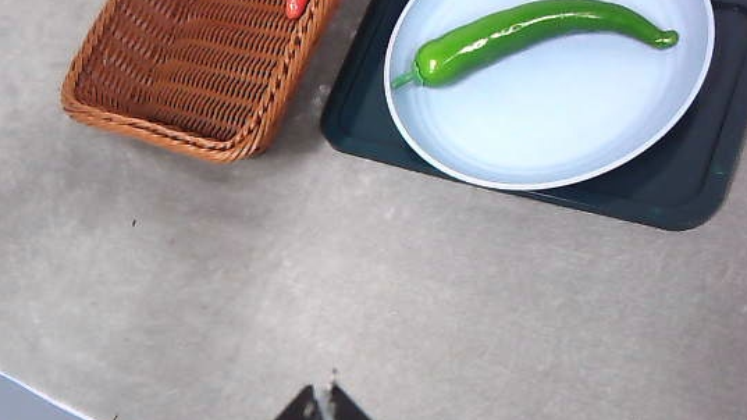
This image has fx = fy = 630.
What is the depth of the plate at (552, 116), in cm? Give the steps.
True span ≈ 19.3 cm
Edges: (384, 69), (707, 69)
Apparent span = 707 - 384 = 323 px
Distance = focal length · true span / apparent span = 630 · 19.3 / 323 = 37.6 cm
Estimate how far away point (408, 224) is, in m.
0.428
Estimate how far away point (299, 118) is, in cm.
48.3
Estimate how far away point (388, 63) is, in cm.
43.4
